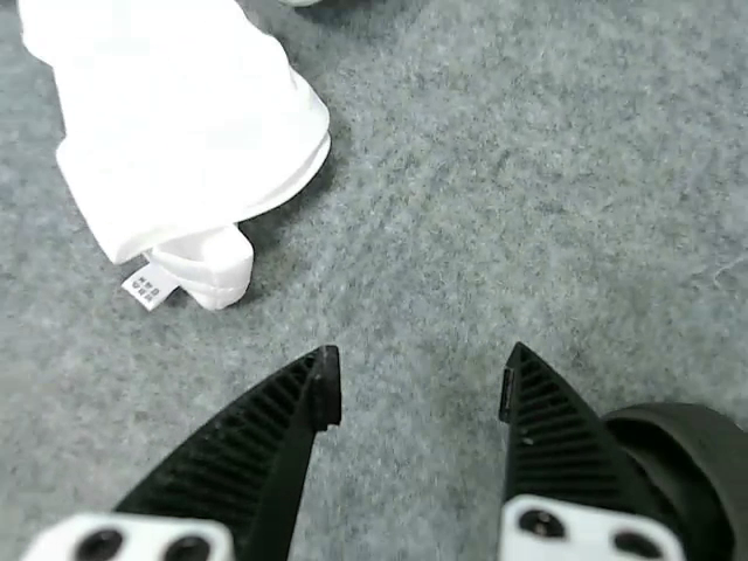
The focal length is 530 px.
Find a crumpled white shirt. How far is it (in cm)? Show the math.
Pixel: (177, 117)
Endpoints: (56, 155), (327, 155)
Size in pixels = 327 - 56 = 271 px
Actual size ≈ 9.0 cm
Depth = focal length * actual size / size in pixels = 530 * 9.0 / 271 = 17.6 cm
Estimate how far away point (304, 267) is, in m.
0.20
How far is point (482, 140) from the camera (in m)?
0.21
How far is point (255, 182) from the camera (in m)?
0.18
